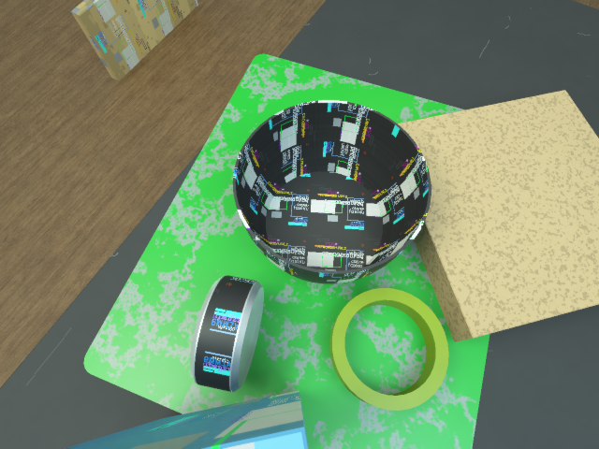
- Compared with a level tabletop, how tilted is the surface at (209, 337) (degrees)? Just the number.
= 14
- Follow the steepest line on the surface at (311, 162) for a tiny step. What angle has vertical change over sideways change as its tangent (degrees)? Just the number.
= 71
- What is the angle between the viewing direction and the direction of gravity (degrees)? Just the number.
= 23
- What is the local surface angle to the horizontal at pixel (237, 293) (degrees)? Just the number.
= 35
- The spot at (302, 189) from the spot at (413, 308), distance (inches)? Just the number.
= 6
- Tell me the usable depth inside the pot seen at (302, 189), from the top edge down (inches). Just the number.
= 3
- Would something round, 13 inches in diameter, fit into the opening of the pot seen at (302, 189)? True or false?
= False
